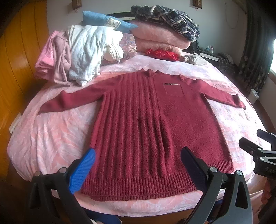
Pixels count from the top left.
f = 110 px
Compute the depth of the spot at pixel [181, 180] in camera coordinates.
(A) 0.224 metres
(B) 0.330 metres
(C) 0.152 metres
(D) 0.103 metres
A
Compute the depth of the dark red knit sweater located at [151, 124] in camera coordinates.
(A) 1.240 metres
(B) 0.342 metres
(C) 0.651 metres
B
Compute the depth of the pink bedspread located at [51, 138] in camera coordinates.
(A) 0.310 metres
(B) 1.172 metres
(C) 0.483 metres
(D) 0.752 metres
A
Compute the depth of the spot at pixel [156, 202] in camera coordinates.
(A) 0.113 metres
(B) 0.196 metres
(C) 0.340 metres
B
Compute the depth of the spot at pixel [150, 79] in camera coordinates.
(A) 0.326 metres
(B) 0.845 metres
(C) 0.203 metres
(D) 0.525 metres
D
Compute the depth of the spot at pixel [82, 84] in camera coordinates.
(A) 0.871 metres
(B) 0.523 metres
B
